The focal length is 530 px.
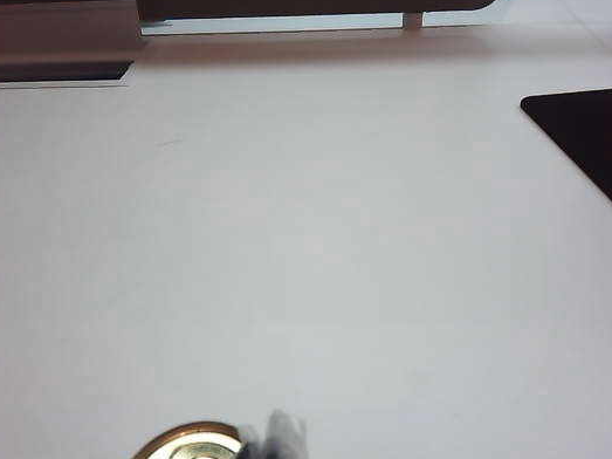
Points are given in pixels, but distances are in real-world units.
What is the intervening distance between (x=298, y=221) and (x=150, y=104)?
246 mm

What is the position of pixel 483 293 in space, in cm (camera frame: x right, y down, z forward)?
(10.2, 3.6, 30.3)

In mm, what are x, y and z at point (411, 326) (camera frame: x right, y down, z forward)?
(57, 52, 285)

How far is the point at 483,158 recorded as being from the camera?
0.418 metres

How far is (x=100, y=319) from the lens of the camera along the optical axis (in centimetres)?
30.1

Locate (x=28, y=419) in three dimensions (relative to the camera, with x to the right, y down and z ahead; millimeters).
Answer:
(-131, 90, 251)

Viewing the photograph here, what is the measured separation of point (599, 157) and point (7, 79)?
0.592 metres

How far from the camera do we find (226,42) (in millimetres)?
657

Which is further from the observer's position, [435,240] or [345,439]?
[435,240]

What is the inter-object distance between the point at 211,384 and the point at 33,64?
0.523 metres

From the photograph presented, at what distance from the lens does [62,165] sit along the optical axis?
1.435ft

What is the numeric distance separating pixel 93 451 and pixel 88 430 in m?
0.012

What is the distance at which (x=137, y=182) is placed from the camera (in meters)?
0.413

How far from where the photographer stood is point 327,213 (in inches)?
14.55

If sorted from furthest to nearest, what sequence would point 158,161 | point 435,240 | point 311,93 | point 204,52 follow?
point 204,52 > point 311,93 > point 158,161 > point 435,240

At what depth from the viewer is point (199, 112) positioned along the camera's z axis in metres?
0.504

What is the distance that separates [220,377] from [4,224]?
0.217m

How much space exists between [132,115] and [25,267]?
21.3 centimetres

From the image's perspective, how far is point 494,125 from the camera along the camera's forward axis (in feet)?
1.508

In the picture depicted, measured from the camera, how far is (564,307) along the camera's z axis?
0.291 m

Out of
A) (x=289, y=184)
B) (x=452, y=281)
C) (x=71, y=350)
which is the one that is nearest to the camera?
(x=71, y=350)

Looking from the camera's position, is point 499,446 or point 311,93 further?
point 311,93

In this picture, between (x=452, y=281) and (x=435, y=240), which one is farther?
(x=435, y=240)
